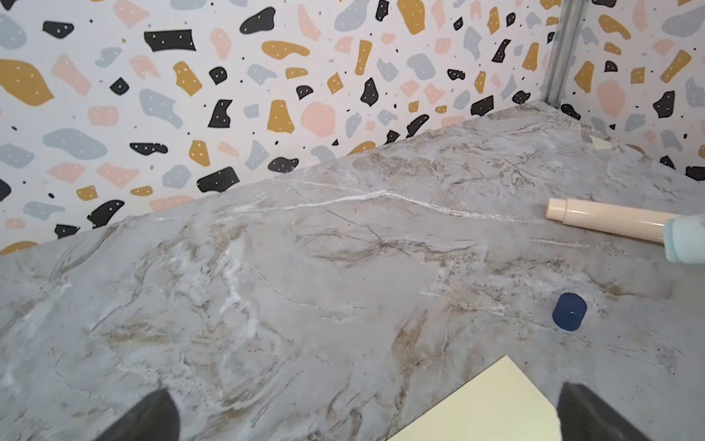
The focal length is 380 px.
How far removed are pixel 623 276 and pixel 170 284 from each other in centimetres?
50.4

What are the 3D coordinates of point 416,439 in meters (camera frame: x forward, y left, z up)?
(0.313, -0.051, -0.161)

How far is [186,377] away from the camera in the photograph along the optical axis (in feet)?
1.19

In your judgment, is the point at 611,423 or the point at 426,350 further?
the point at 426,350

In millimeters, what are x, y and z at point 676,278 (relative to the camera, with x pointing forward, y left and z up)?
(408, -356, -59)

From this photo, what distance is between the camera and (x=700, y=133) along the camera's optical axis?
1.849 ft

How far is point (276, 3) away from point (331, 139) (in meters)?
0.21

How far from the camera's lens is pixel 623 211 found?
44.4 centimetres

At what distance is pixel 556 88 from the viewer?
74.9cm

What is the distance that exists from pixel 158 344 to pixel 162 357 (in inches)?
0.64

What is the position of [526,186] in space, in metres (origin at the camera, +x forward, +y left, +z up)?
(0.538, -0.250, 0.045)

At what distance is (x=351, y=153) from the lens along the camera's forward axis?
661mm

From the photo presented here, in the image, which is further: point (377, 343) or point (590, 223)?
point (590, 223)

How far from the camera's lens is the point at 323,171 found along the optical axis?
0.59 m

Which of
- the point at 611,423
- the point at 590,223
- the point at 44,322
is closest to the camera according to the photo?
the point at 611,423

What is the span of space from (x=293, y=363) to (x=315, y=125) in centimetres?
35.5

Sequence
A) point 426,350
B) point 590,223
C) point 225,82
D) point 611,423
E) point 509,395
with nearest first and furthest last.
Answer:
point 611,423, point 509,395, point 426,350, point 590,223, point 225,82

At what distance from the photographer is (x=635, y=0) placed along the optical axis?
1.922 feet

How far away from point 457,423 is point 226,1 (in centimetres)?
49.3

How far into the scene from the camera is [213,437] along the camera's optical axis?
32.6 centimetres

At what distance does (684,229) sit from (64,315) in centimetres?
53.4

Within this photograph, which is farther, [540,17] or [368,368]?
[540,17]

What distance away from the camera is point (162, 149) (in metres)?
0.53
